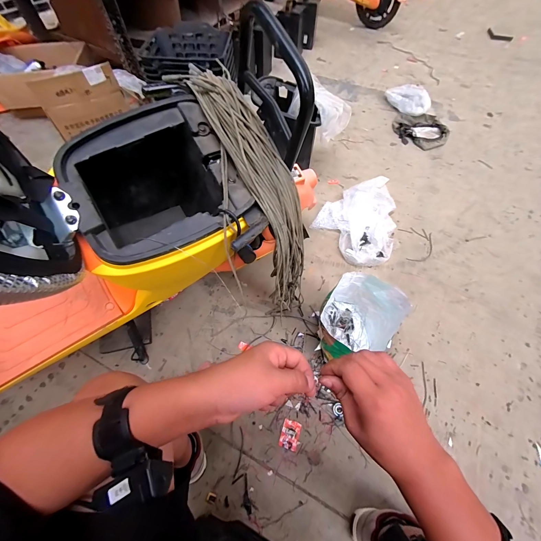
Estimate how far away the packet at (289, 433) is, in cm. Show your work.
Opposite edges: (293, 420), (286, 449)
True span ~ 8.5 cm
Span in pixels = sqrt((293 - 286)**2 + (449 - 420)**2) = 30 px
Focal length ~ 260 px
Depth = focal length * true span / span in pixels = 260 * 8.5 / 30 = 73.7 cm
